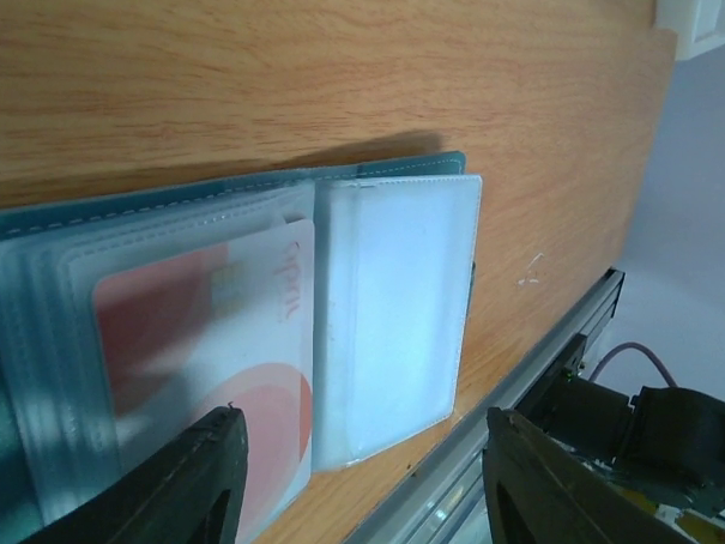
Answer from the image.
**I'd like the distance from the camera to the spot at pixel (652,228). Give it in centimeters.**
The spot at pixel (652,228) sits about 62 centimeters away.

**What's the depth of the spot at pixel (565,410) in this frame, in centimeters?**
I'd say 41 centimeters.

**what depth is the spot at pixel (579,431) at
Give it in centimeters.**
The depth is 40 centimeters.

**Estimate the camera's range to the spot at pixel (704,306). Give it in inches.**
Roughly 24 inches.

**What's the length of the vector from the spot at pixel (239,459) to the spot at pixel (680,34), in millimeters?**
Roughly 445 millimeters in a straight line.

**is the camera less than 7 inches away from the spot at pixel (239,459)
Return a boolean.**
true

